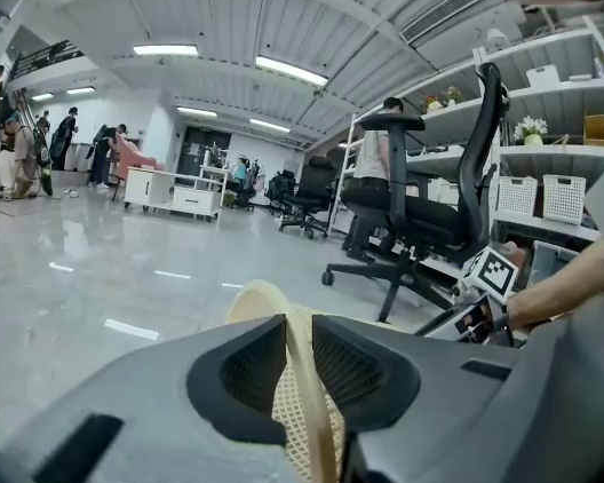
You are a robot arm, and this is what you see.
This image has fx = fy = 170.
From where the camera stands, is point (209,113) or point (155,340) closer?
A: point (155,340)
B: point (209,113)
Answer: A: point (155,340)
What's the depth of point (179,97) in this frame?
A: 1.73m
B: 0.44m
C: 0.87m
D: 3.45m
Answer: D: 3.45m
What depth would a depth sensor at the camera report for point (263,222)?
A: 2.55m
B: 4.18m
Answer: A: 2.55m
